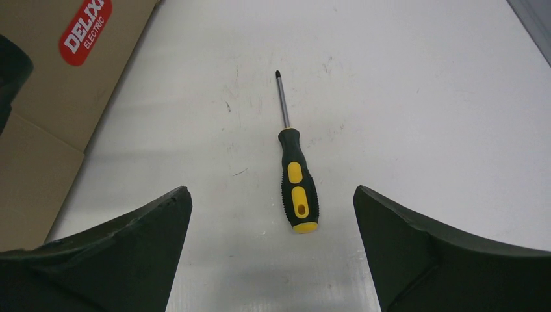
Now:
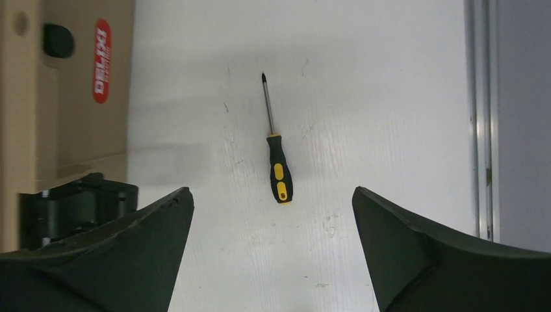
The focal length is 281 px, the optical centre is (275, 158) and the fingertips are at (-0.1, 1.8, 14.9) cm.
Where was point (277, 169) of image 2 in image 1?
[292, 169]
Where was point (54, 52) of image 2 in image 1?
out of view
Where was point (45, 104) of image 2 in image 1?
out of view
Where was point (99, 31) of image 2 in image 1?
out of view
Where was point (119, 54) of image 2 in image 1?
[114, 40]
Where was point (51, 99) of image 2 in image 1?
out of view
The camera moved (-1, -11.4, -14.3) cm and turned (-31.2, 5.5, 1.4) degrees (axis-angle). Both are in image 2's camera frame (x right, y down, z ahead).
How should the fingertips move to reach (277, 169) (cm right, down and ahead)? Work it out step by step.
Same point in image 1: (292, 169)
Lens distortion: small
Without the rotation = (292, 169) rotated by (31.2, -5.5, -1.4) degrees = (263, 2)
Shift in y = 2 - 169 = -167 px
Pixels from centre = 2 - 158 = -156 px
Depth = (focal length · move down - pixels from centre · move ahead) / shift = (281 · (-11.4) - (-156) · (-14.3)) / (-167) = (-3203.4 - 2230.8) / (-167) = -5434.2 / (-167) = 32.5 cm
Right of the camera = (x - centre x) · depth / focal length = (277 - 275) · 32.5 / 281 = 0.2 cm
Down from the camera = (y - centre y) · depth / focal length = (169 - 158) · 32.5 / 281 = 1.3 cm
Offset = (right, down, depth) - fingertips = (0.2, 1.3, 32.5) - (-0.1, 1.8, 14.9) = (0.3, -0.5, 17.6) cm
If I closed now, would that point be between the fingertips? no
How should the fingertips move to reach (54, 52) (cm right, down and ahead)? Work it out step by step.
Same point in image 1: out of view, so can't triangulate
Depth by eye ≈ 19.8 cm
Right of the camera ≈ -15.8 cm
Down from the camera ≈ -7.6 cm
Offset = (right, down, depth) - fingertips = (-15.8, -7.6, 19.8) - (-0.1, 1.8, 14.9) = (-15.7, -9.4, 4.9) cm
If I closed now, would that point be between the fingertips? no
